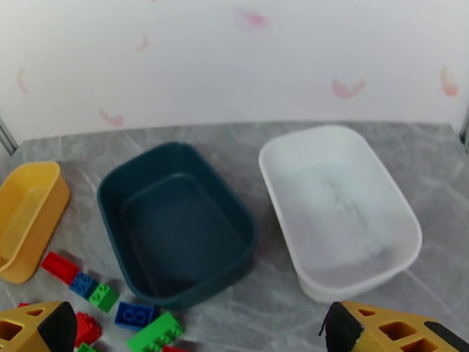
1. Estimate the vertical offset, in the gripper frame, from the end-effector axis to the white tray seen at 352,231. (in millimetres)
down 143 millimetres
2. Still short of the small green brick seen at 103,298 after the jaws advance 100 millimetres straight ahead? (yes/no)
yes
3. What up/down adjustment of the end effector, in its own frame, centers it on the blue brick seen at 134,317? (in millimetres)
down 217 millimetres
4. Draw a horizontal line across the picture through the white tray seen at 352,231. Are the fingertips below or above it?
below
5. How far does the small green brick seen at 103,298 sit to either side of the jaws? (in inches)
left 4.8 inches
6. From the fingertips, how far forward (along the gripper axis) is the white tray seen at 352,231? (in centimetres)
22.3 centimetres
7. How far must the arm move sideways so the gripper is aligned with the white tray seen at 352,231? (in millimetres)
right 203 millimetres
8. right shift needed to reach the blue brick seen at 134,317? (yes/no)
no
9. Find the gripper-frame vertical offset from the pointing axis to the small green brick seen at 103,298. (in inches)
down 8.3 inches
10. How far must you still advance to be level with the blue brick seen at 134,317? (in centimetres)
15.4 centimetres
